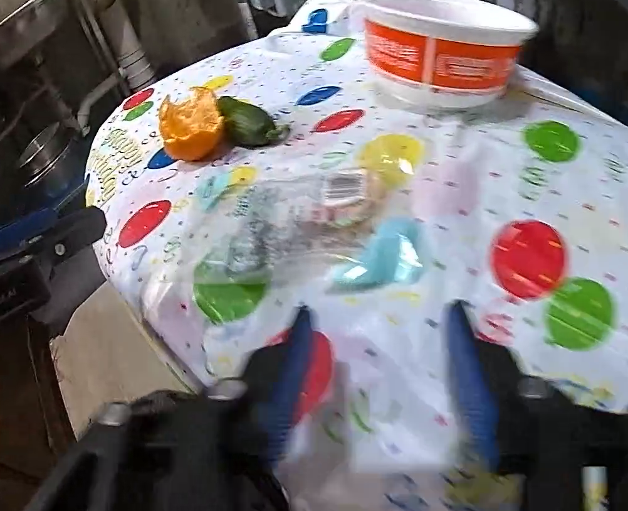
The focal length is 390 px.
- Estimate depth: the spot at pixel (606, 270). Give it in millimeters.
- 155 millimeters
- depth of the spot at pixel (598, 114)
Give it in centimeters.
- 24.6 centimeters
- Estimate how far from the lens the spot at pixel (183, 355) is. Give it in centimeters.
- 21.8 centimeters
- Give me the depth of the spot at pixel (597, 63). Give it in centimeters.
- 61.2 centimeters
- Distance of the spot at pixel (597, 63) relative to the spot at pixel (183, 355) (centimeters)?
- 94.1 centimeters
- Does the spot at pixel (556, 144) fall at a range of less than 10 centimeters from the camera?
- nope
